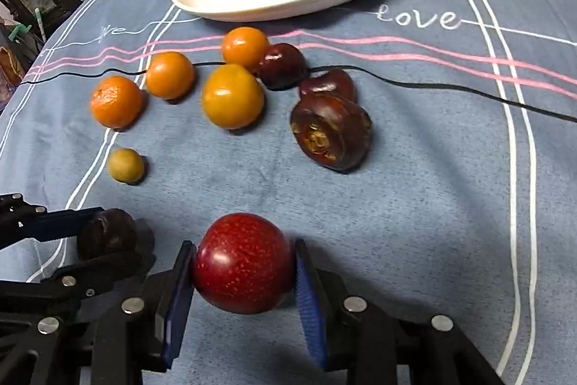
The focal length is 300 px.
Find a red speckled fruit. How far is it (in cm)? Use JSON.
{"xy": [243, 263], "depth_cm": 9.7}
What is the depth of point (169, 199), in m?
0.192
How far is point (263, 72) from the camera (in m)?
0.183
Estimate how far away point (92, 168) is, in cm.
24.0
